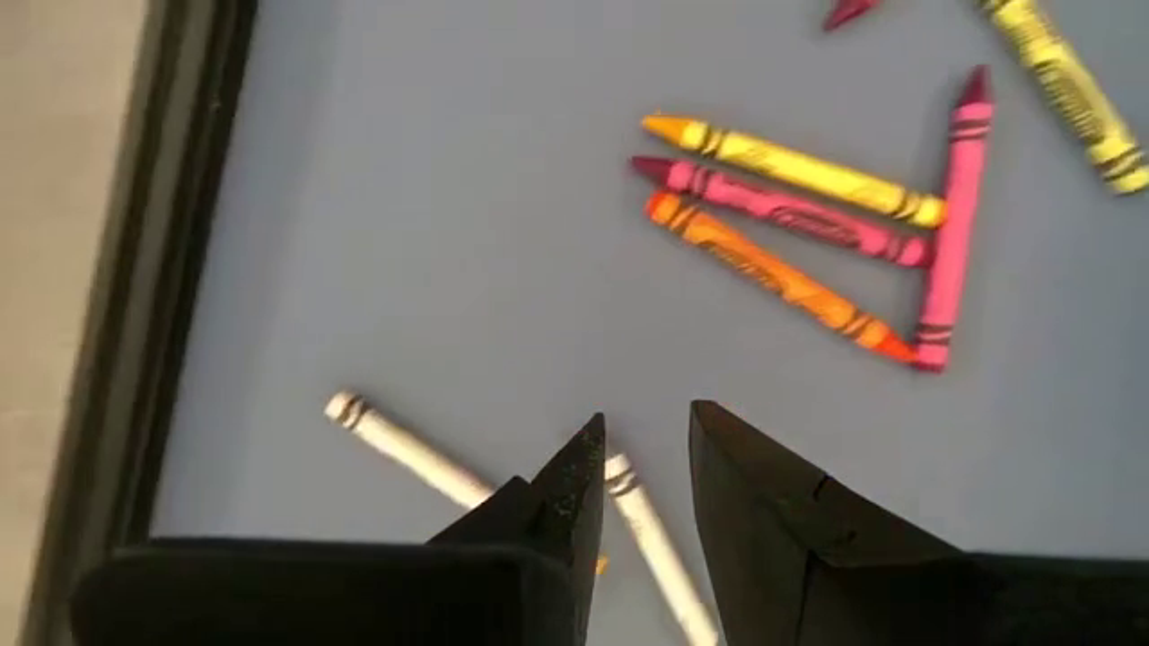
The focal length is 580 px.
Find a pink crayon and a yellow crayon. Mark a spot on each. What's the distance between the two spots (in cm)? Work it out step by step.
Pink crayon: pixel (776, 207), depth ≈ 17.1 cm
Yellow crayon: pixel (1079, 101), depth ≈ 16.6 cm
Offset in the image plane ≈ 9.1 cm
Depth offset = 17.1 − 16.6 = 0.5 cm
Total distance = √(offset in the image plane² + depth offset²) = √(9.1² + 0.5²) = 9.1 cm
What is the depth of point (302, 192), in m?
0.186
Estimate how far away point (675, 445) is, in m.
0.181
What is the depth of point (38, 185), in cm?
19.0
